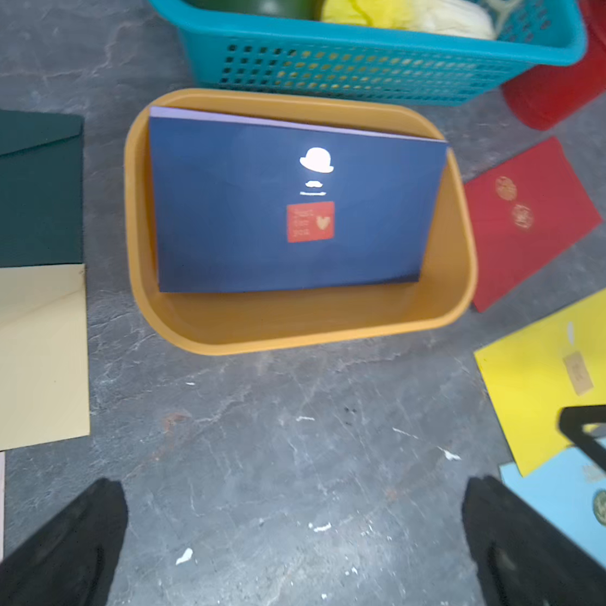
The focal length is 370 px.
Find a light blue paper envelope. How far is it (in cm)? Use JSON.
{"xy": [570, 485], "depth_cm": 34.3}
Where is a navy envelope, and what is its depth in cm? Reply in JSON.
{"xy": [232, 174], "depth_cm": 24.5}
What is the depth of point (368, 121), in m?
0.284
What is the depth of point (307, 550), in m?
0.266
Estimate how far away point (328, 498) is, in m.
0.278
